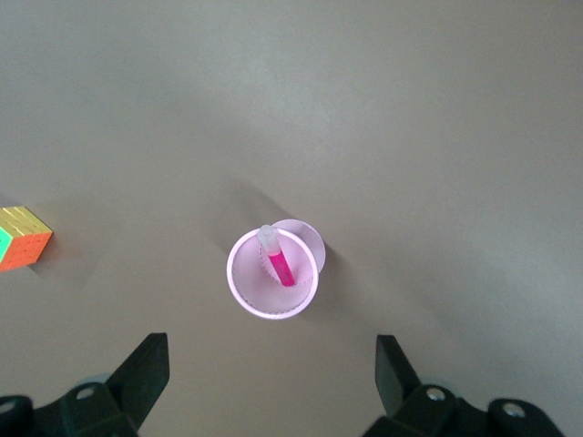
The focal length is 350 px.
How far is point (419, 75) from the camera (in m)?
0.371
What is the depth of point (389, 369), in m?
0.127
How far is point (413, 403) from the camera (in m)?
0.101
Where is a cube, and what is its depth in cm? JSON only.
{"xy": [23, 238], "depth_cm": 45.6}
